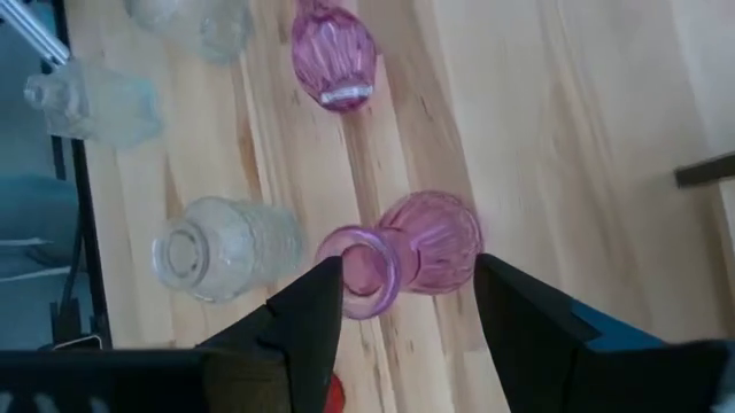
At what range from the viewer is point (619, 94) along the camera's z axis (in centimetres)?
22.7

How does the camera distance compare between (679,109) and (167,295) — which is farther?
(167,295)

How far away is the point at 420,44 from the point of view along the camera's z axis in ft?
0.896

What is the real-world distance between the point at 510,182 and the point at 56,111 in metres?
0.369

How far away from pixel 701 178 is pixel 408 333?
0.201 meters

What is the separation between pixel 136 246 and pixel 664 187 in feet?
1.481

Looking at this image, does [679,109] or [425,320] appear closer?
[679,109]

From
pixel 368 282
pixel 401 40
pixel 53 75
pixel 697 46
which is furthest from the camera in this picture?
pixel 53 75

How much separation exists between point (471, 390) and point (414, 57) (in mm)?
243

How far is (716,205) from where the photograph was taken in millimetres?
210

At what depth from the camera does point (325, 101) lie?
9.98 inches

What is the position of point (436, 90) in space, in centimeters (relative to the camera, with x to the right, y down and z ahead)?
(4.6, -8.4, 26.9)

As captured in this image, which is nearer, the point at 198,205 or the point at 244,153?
the point at 198,205

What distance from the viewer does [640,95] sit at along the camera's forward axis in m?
0.223

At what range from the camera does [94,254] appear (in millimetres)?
402

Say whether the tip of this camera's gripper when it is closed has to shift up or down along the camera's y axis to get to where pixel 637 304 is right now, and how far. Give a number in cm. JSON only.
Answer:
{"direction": "down", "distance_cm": 4.1}

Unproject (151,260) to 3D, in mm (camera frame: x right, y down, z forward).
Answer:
(-226, 55, 374)

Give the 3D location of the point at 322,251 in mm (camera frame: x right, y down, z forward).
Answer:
(-20, 17, 144)

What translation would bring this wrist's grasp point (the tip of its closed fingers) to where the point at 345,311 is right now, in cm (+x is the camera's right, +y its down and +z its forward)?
(-2.1, 2.1, 3.0)

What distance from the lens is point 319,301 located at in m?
0.077

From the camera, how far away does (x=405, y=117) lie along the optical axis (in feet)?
0.910

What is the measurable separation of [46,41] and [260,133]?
29.3 cm

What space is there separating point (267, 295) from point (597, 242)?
10.10 inches

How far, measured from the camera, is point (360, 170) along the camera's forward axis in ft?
0.955

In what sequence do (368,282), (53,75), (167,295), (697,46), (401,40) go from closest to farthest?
(368,282), (697,46), (401,40), (53,75), (167,295)

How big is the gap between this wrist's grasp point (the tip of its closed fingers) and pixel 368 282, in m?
0.033

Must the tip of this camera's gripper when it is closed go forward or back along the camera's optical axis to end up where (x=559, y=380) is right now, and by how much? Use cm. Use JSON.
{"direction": "back", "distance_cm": 4.5}
